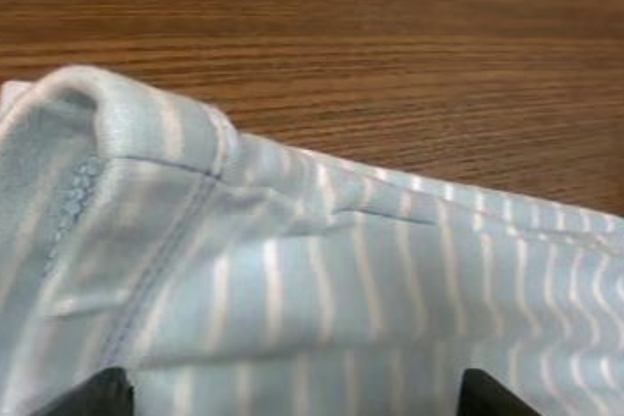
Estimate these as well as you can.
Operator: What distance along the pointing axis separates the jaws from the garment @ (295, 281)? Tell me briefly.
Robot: Close to 2.8 centimeters.
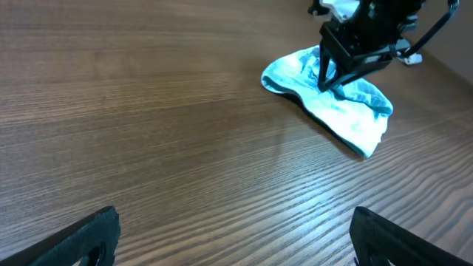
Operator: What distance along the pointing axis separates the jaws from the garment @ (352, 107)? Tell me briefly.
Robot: Close to 27.7 centimeters.
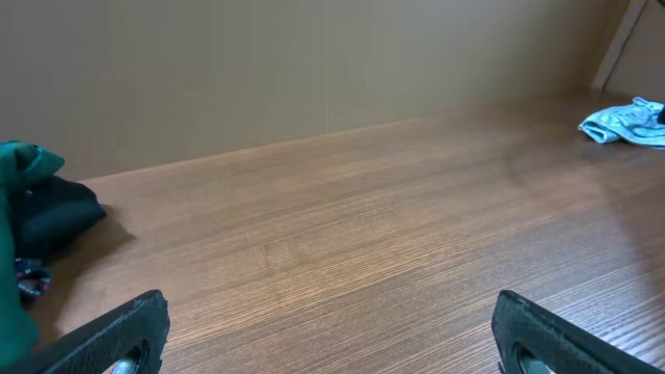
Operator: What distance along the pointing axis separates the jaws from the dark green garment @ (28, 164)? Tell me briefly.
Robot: Close to 24.9 centimeters.
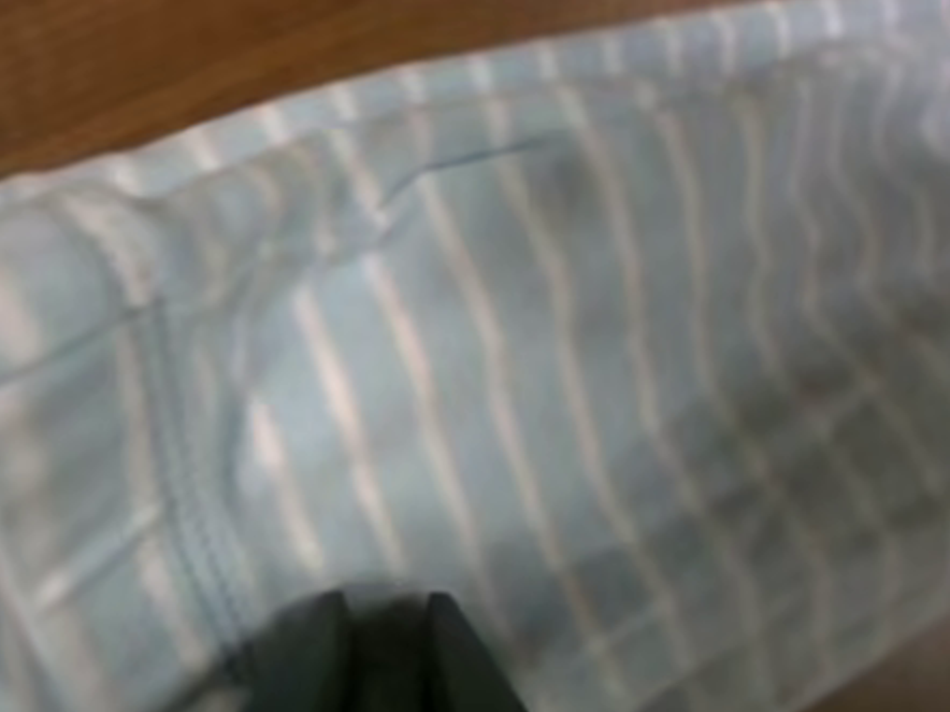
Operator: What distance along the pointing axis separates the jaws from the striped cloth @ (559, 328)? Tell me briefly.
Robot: Close to 2.7 centimeters.
